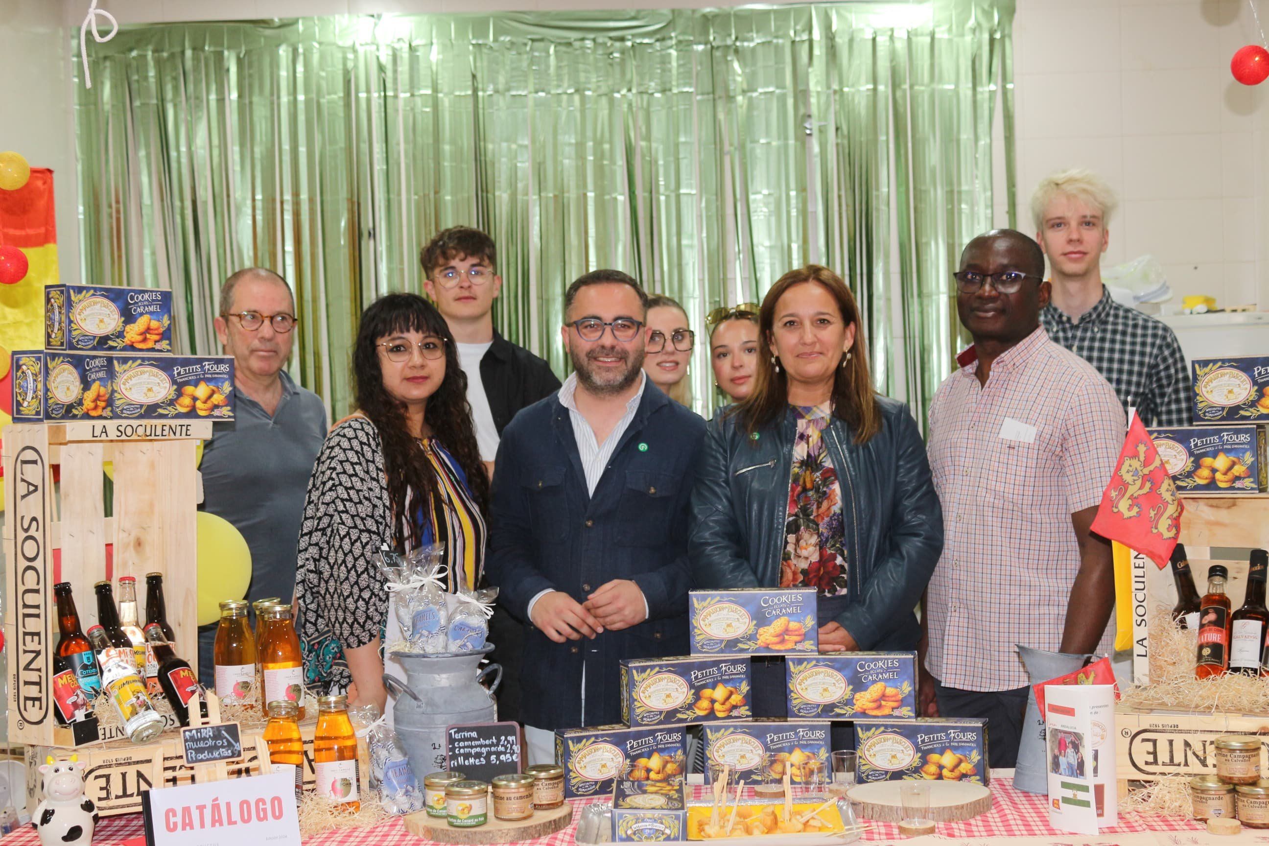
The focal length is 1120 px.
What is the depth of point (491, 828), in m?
1.938
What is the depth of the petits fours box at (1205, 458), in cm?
240.2
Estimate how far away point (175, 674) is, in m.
2.170
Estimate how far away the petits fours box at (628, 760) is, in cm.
212.9
